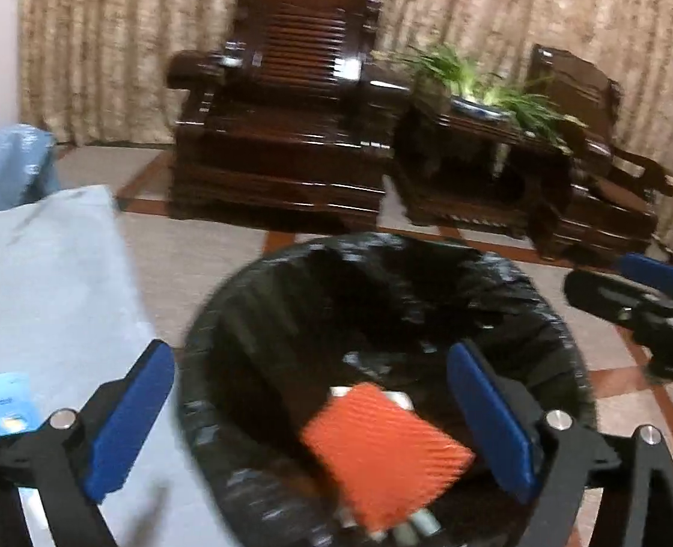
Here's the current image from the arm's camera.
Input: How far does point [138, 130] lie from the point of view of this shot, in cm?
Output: 185.5 cm.
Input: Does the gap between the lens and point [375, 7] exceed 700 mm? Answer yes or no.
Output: yes
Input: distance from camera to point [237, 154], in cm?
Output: 117.9 cm, roughly.
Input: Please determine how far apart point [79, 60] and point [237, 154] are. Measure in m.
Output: approx 1.469 m
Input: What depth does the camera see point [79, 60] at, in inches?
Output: Close to 59.4 in.
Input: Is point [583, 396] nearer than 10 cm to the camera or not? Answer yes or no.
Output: no
